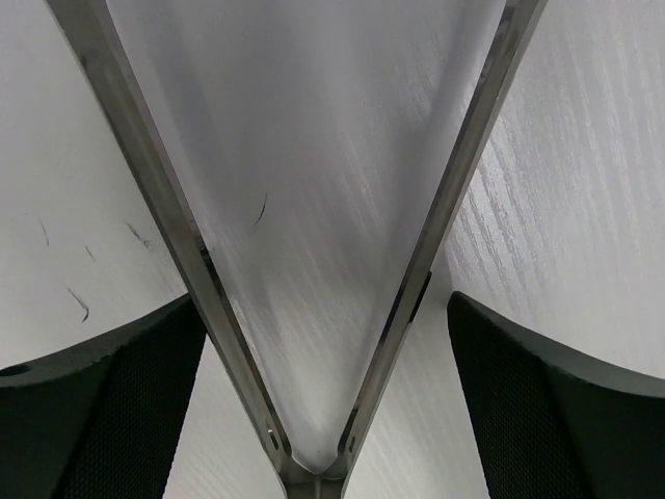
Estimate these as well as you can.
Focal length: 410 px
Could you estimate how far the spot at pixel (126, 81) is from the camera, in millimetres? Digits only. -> 121
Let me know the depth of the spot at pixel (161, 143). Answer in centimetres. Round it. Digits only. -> 13
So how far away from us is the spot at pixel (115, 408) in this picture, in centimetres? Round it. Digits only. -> 9
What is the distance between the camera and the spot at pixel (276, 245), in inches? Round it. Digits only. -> 6
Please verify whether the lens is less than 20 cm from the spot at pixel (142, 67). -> yes
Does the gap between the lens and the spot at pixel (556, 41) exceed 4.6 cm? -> yes
